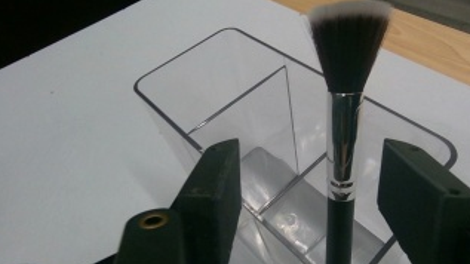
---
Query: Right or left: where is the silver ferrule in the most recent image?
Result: Right
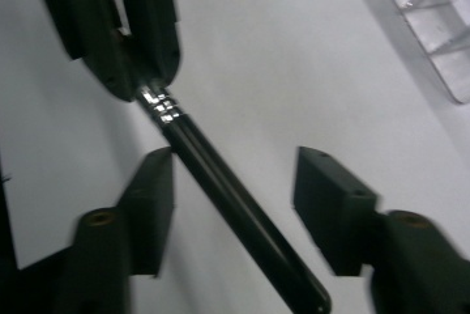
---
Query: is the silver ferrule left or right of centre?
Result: Left
